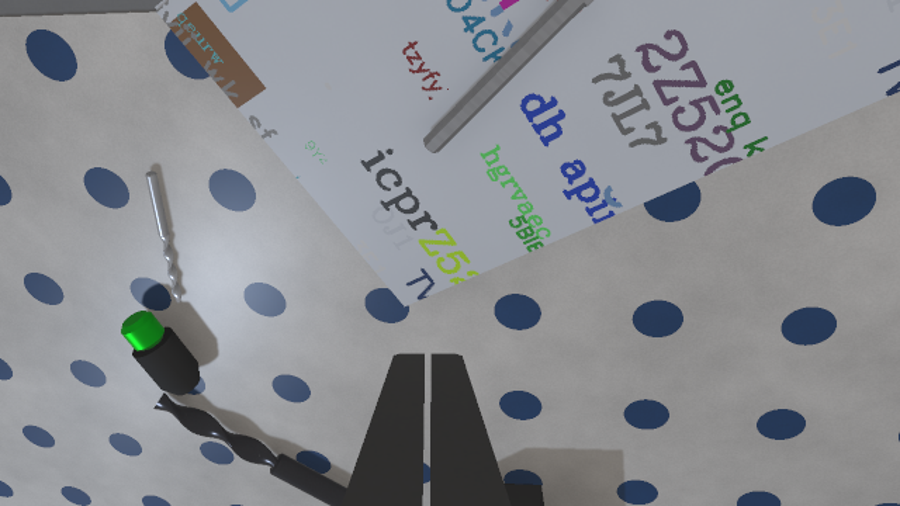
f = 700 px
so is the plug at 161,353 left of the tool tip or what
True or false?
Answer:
True.
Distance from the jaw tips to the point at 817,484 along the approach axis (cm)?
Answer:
Approx. 13.2 cm.
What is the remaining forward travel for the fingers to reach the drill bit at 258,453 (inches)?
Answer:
Approx. 7.0 in.
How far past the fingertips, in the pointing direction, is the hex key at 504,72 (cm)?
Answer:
Approx. 10.6 cm.
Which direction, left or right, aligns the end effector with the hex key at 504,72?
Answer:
Right.
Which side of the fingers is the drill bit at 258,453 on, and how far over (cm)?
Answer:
8.9 cm left.
